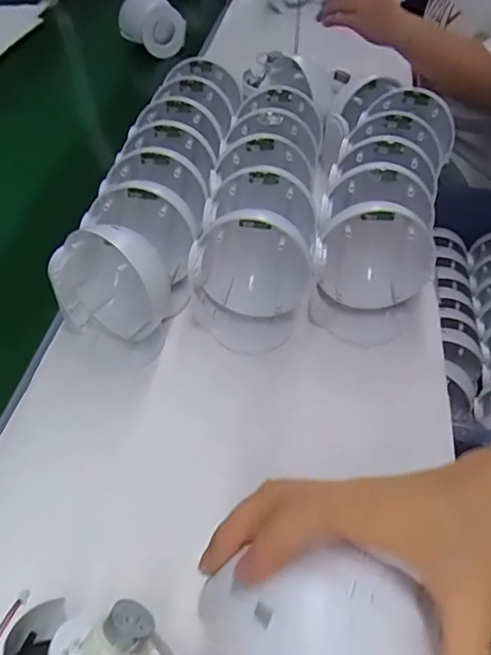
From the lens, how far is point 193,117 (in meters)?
0.604

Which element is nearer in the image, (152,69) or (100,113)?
(152,69)

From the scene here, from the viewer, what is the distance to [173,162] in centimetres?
53.8

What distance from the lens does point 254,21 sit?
1027mm

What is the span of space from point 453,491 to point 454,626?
0.062 metres

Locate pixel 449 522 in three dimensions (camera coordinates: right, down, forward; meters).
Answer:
(0.096, 0.092, 0.251)

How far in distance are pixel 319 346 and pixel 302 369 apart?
0.093 ft

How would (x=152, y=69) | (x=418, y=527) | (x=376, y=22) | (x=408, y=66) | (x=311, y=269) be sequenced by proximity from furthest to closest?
(x=152, y=69) → (x=408, y=66) → (x=376, y=22) → (x=311, y=269) → (x=418, y=527)

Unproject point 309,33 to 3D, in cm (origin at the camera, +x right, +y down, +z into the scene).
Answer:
(10.0, -46.0, 82.8)

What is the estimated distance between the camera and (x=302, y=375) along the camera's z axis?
1.701 feet

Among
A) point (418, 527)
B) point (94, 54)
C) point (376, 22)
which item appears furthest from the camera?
point (94, 54)

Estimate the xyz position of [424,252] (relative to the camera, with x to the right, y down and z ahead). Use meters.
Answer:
(0.164, -0.069, 0.488)

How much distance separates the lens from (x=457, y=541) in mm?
246

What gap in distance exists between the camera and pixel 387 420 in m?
0.510

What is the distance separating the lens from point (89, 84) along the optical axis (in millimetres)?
1356

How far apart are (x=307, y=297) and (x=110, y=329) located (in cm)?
19.7

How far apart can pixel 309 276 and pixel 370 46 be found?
46.8 centimetres

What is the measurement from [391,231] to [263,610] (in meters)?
0.356

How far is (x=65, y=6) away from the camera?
3.918 feet

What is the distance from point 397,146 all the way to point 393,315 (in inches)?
6.85

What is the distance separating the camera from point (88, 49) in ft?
4.251

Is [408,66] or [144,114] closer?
[144,114]

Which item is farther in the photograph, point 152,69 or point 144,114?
point 152,69
